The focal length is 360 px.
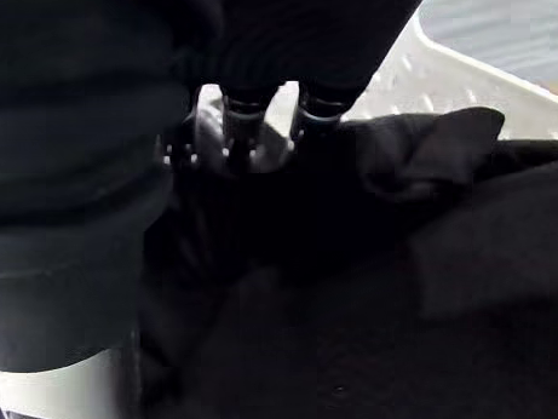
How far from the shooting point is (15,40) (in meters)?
0.039

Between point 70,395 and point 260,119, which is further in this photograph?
point 260,119

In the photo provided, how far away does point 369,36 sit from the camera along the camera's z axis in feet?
0.264

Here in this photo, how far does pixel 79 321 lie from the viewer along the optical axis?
56 millimetres

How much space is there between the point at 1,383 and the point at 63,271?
2.5 centimetres

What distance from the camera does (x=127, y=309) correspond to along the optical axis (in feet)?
0.202

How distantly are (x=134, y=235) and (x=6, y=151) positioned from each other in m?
0.022

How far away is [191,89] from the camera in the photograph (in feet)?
0.254

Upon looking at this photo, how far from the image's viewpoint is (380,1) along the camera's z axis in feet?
0.245

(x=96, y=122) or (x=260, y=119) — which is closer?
(x=96, y=122)

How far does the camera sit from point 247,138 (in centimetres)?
13.9

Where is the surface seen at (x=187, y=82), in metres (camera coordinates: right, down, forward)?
(-0.018, -0.025, 0.073)

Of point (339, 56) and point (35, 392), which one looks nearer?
point (35, 392)

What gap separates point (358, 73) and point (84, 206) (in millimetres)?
66

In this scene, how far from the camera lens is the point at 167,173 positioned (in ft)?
0.212

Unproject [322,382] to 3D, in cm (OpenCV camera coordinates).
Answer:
(1.2, 4.9, 10.2)
